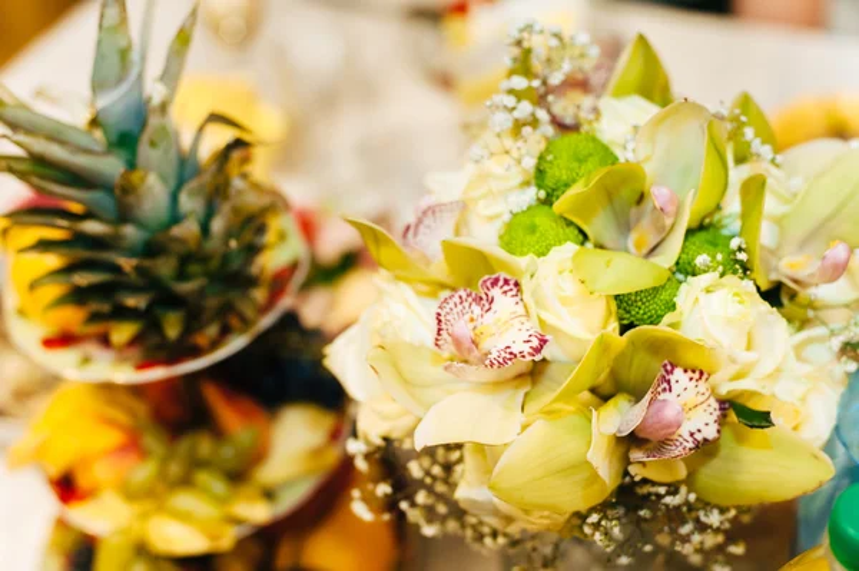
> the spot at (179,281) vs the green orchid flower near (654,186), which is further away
The spot at (179,281)
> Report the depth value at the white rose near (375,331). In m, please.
0.513 m
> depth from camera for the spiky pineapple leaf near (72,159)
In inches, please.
22.3 in
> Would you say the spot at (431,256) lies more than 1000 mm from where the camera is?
No
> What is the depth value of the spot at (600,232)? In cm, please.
49.8 cm
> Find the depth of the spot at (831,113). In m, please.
0.830 m
